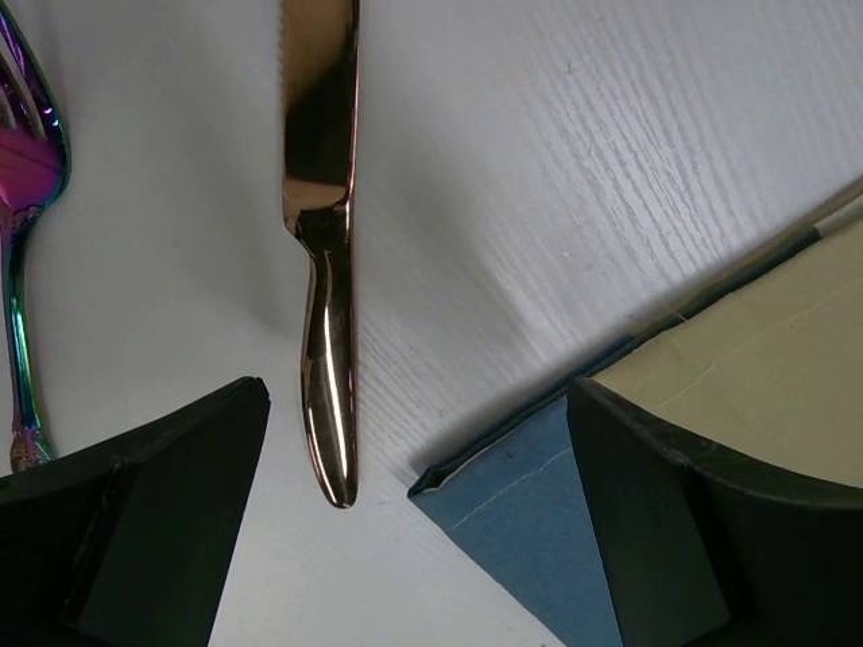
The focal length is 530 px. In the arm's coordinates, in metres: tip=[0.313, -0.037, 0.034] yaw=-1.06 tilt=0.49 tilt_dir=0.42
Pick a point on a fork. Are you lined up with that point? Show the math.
Fork: pixel (34, 155)
Where the gripper would land: (413, 355)
Error right in the image: about -0.097 m
Error up in the image: about 0.064 m
Image right, in the arm's axes = (cos(yaw), sin(yaw)) = (cos(-1.06), sin(-1.06)) = (0.489, -0.872)
Image up, in the arm's axes = (-sin(yaw), cos(yaw)) = (0.872, 0.489)
Move = error right * image right + error up * image up = -0.097 * (0.489, -0.872) + 0.064 * (0.872, 0.489) = (0.008, 0.116) m
Goal = tip + move = (0.313, -0.037) + (0.008, 0.116) = (0.321, 0.079) m
Distance to move = sqrt(0.008^2 + 0.116^2) = 0.116 m
Lined up (within 0.02 m)? 0.116 >= 0.02, so no
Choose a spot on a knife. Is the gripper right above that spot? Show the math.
Knife: pixel (318, 30)
Where the gripper would land: (413, 355)
Error right in the image: about -0.021 m
Error up in the image: about 0.092 m
Image right, in the arm's axes = (cos(yaw), sin(yaw)) = (cos(-1.06), sin(-1.06)) = (0.489, -0.872)
Image up, in the arm's axes = (-sin(yaw), cos(yaw)) = (0.872, 0.489)
Move = error right * image right + error up * image up = -0.021 * (0.489, -0.872) + 0.092 * (0.872, 0.489) = (0.070, 0.063) m
Goal = tip + move = (0.313, -0.037) + (0.070, 0.063) = (0.383, 0.026) m
Distance to move = sqrt(0.070^2 + 0.063^2) = 0.094 m
Lined up (within 0.02 m)? 0.094 >= 0.02, so no
